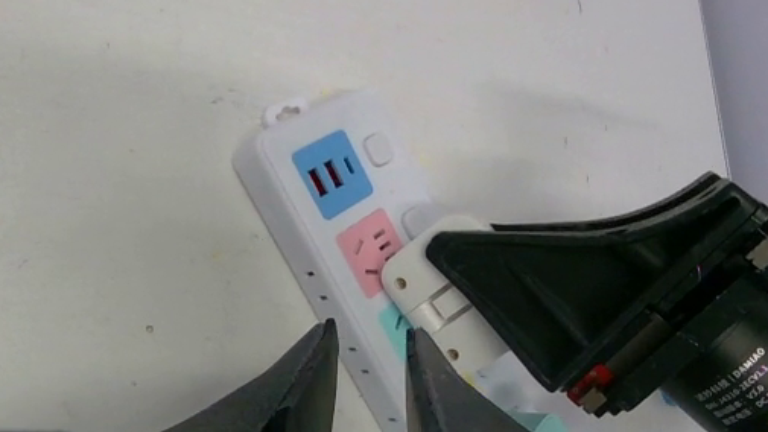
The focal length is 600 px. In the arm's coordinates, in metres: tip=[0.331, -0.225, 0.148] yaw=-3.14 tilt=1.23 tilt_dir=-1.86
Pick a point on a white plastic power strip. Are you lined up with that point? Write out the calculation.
White plastic power strip: at (332, 181)
Spot straight below the gripper: (179, 368)
Gap right in the image ≈ 0.050 m
Gap up in the image ≈ 0.088 m
Image right, in the arm's axes = (cos(yaw), sin(yaw)) = (cos(-3.14), sin(-3.14)) = (-1.000, -0.002)
Image up, in the arm's axes = (-sin(yaw), cos(yaw)) = (0.002, -1.000)
Move = gap right × image right + gap up × image up = 0.050 × (-1.000, -0.002) + 0.088 × (0.002, -1.000) = (-0.050, -0.088) m
Target = tip + move = (0.331, -0.225) + (-0.050, -0.088) = (0.281, -0.313) m
Length of the move = √((-0.050)² + (-0.088)²) = 0.101 m
Lined up (within 0.02 m)? 0.101 ≥ 0.02, so no
